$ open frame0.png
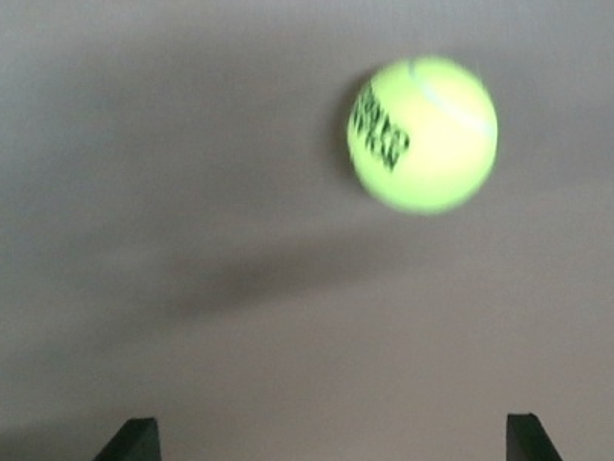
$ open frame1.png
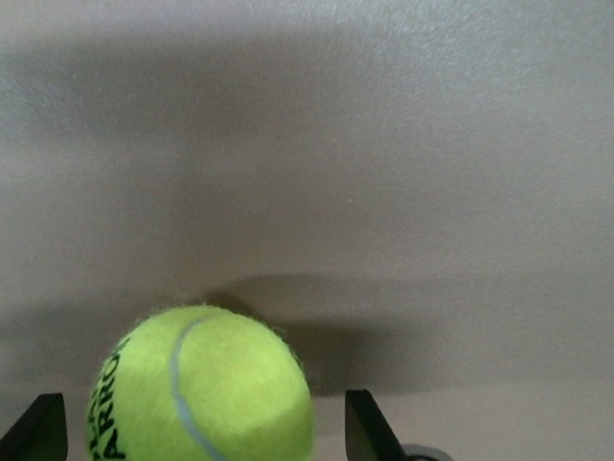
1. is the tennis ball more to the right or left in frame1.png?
left
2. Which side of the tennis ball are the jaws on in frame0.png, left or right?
left
